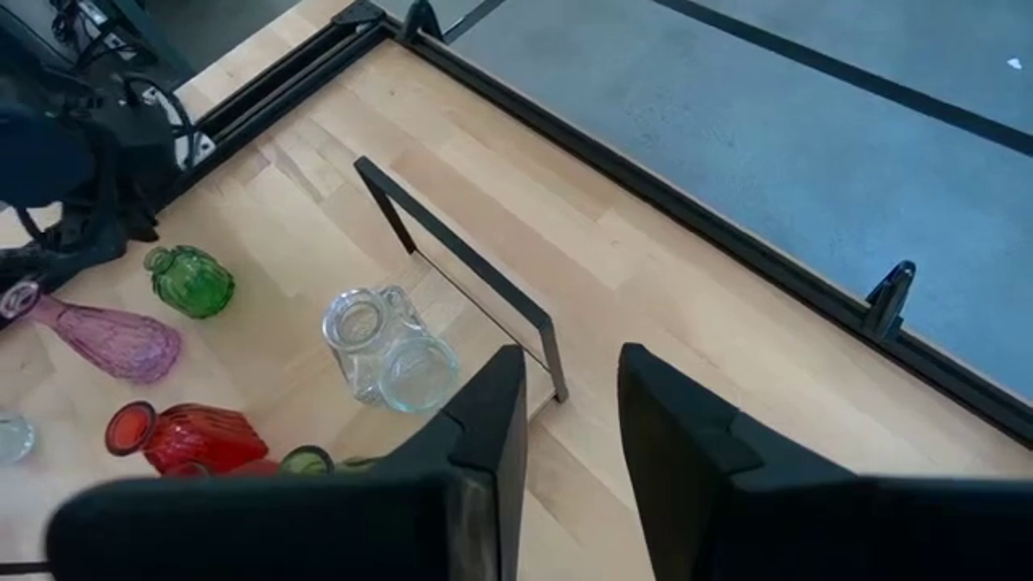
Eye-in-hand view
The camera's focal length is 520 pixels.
> If a printer prints this photo starting from its bottom edge, which of the small green vase @ (191, 283) or the red vase @ (199, 434) gets printed first?
The red vase
> Turning the camera which way, right or left, would succeed in moving the red vase @ (199, 434) toward the centre of the frame?
Left
